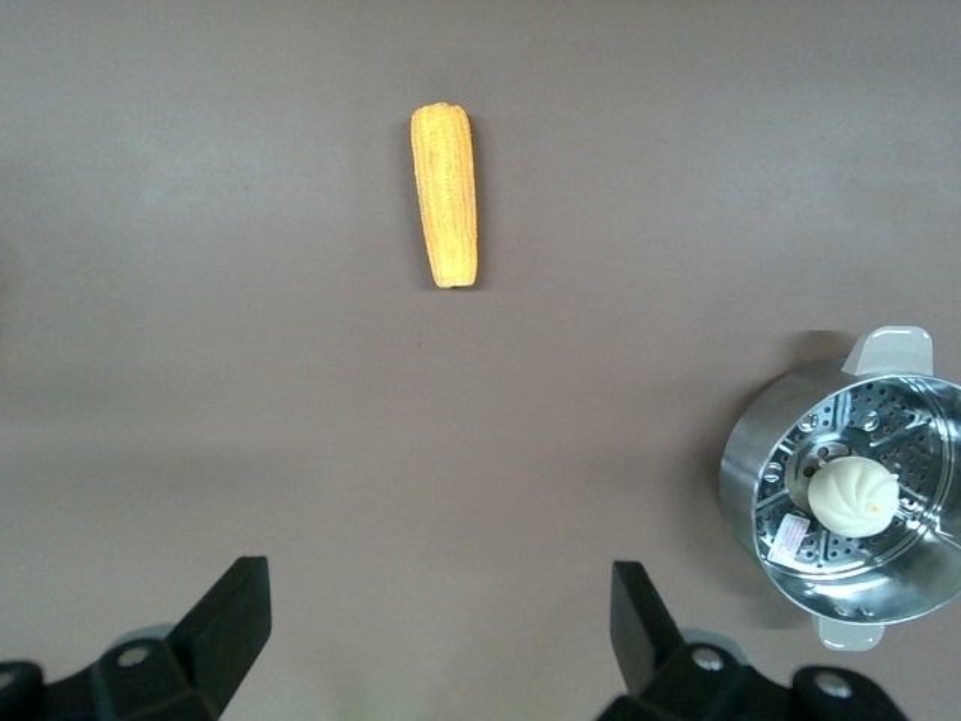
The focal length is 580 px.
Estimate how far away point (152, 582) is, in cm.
61.5
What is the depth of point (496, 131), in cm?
52.4
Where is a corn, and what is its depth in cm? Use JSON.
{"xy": [439, 126], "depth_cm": 48.1}
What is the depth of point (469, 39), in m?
0.508
